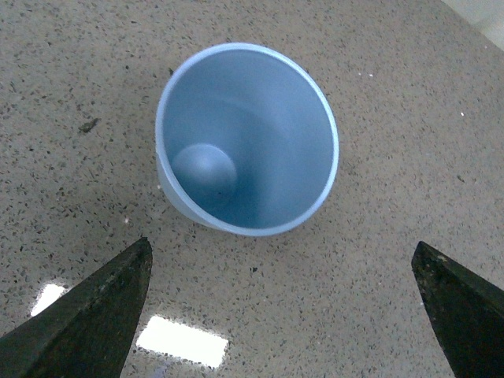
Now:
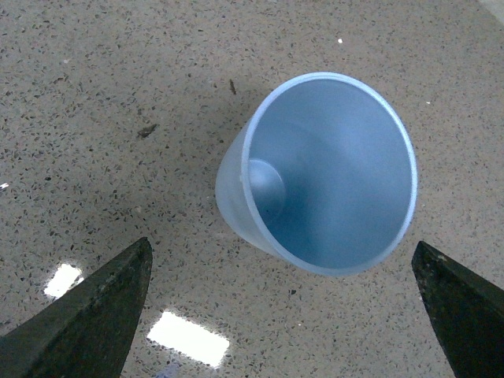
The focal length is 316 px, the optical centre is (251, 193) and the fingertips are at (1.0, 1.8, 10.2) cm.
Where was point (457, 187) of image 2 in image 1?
[407, 153]
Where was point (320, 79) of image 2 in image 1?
[231, 50]
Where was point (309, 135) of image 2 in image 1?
[241, 110]
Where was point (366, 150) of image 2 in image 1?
[293, 117]
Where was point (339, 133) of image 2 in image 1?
[267, 104]
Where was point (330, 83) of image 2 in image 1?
[241, 53]
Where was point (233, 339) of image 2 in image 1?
[198, 321]
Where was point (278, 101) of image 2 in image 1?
[193, 76]
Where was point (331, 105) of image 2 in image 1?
[250, 76]
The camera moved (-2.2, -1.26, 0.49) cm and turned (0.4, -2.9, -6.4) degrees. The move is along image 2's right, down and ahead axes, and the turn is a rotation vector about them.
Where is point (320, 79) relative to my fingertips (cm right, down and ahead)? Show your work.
In image 1: (231, 50)
Lens distortion: small
With the camera's turn undone = (231, 50) rotated by (-0.4, 2.9, 6.4) degrees = (263, 52)
Disparity in x = 263 - 320 = -57 px
Pixels from centre = 263 - 251 = 12 px
Depth = (focal length · move right - pixels from centre · move ahead) / disparity = (316 · (-2.2) - 12 · 0.49) / (-57) = (-695.2 - 5.88) / (-57) = -701.08 / (-57) = 12.3 cm
Right of the camera = (x - centre x) · depth / focal length = (320 - 251) · 12.3 / 316 = 2.7 cm
Down from the camera = (y - centre y) · depth / focal length = (79 - 193) · 12.3 / 316 = -4.4 cm
From the fingertips = (right, down, depth) - fingertips = (2.7, -4.4, 12.3) - (1.0, 1.8, 10.2) = (1.7, -6.2, 2.1) cm
Would closing now pinch that exact spot? no
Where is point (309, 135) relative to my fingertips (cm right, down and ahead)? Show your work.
In image 1: (241, 110)
Lens distortion: small
With the camera's turn undone = (241, 110) rotated by (-0.4, 2.9, 6.4) degrees = (266, 113)
Disparity in x = 266 - 309 = -43 px
Pixels from centre = 266 - 251 = 15 px
Depth = (focal length · move right - pixels from centre · move ahead) / disparity = (316 · (-2.2) - 15 · 0.49) / (-43) = (-695.2 - 7.35) / (-43) = -702.55 / (-43) = 16.3 cm
Right of the camera = (x - centre x) · depth / focal length = (309 - 251) · 16.3 / 316 = 3.0 cm
Down from the camera = (y - centre y) · depth / focal length = (135 - 193) · 16.3 / 316 = -3.0 cm
From the fingertips = (right, down, depth) - fingertips = (3.0, -3.0, 16.3) - (1.0, 1.8, 10.2) = (2.0, -4.8, 6.1) cm
Would closing now pinch that exact spot? no
